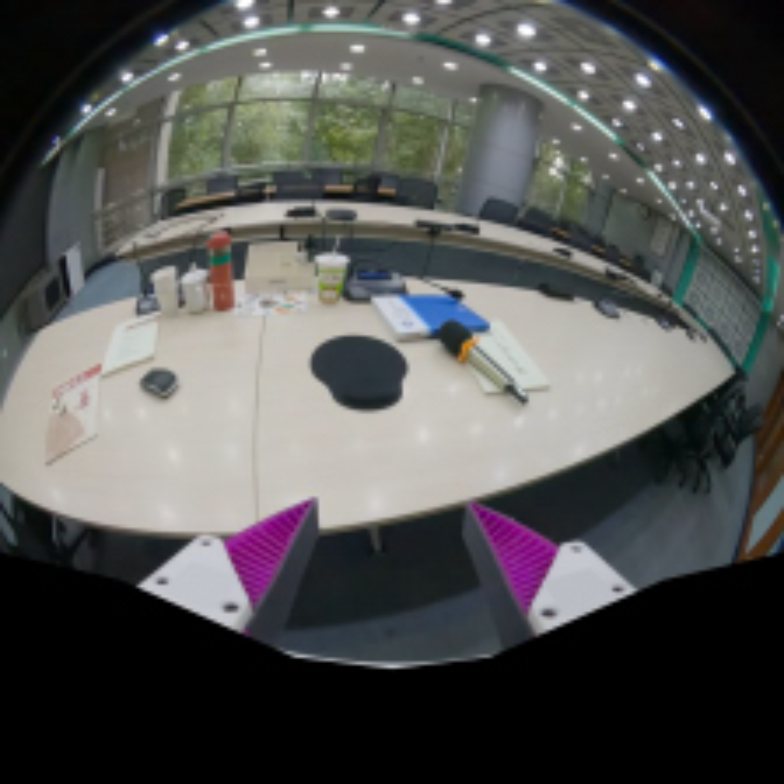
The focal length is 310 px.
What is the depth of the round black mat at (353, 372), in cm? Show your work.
Physical size ≈ 19.2 cm
Edge pixels: (313, 372), (404, 372)
Apparent size = 404 − 313 = 91 px
Depth = focal length × physical size / apparent size = 310 × 19.2 / 91 = 65.4 cm
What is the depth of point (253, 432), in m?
0.48
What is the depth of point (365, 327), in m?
0.78
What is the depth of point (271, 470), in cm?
43.6
